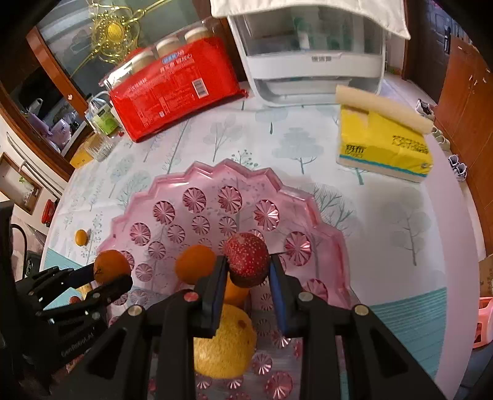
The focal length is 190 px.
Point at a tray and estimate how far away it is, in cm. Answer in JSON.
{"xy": [173, 185], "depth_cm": 20.1}
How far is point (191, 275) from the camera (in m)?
0.172
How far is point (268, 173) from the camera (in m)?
0.161
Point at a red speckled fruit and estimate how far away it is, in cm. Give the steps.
Location: (246, 258)
Endpoints: (240, 232), (255, 286)
Size in pixels = sqrt((255 - 240)**2 + (286 - 232)**2) = 56 px
Real size ~ 3.4 cm
Depth = focal length * real size / size in pixels = 190 * 3.4 / 56 = 11.5 cm
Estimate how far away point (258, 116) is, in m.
0.317
